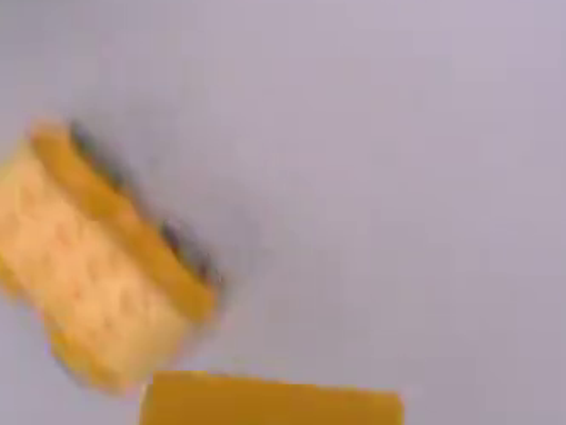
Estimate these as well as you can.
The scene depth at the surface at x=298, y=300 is 264mm.
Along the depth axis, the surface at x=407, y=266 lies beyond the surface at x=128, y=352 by 40mm.
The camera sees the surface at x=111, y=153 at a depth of 264mm.
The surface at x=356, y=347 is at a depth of 265mm.
